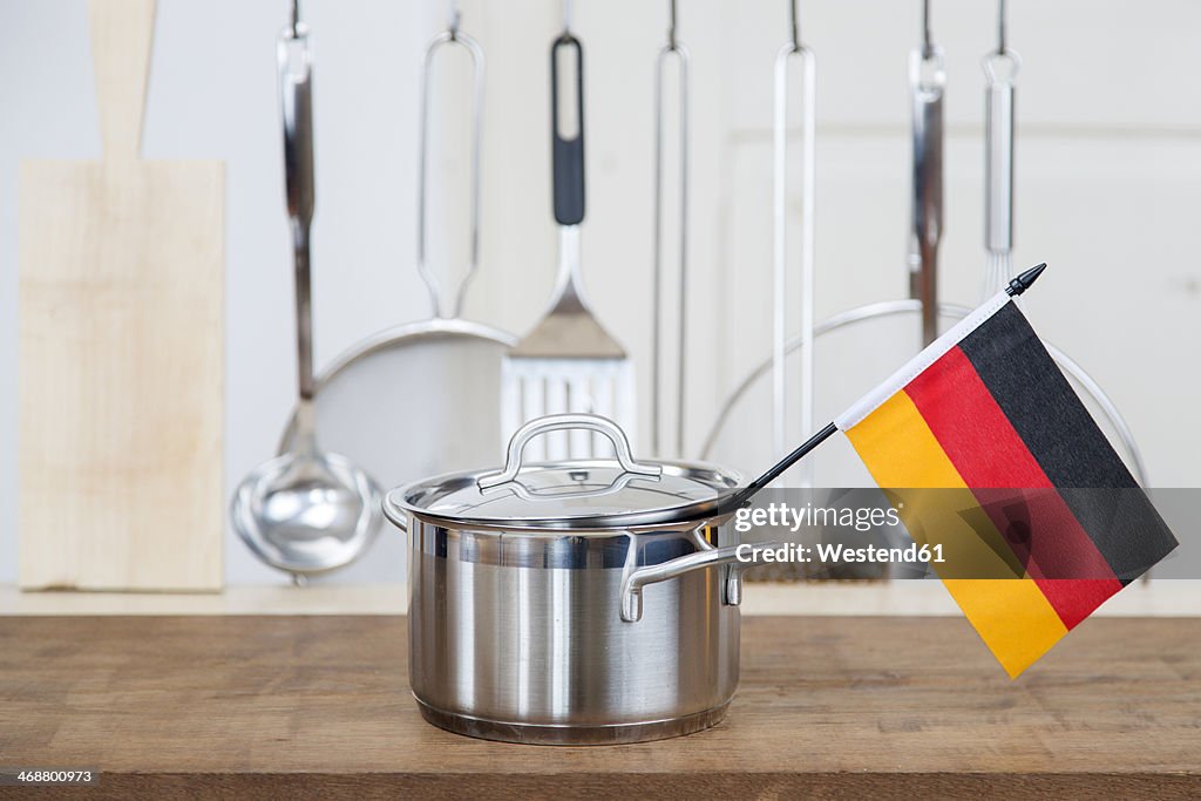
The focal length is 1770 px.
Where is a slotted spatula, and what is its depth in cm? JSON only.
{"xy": [569, 324], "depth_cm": 106.2}
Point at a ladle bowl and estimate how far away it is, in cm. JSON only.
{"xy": [307, 511], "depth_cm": 105.9}
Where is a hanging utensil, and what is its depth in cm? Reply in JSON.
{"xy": [306, 480], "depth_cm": 106.3}
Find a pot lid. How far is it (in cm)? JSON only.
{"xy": [567, 487], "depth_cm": 80.2}
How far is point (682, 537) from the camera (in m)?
0.779
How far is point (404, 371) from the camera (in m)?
1.209
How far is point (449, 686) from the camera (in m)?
0.793
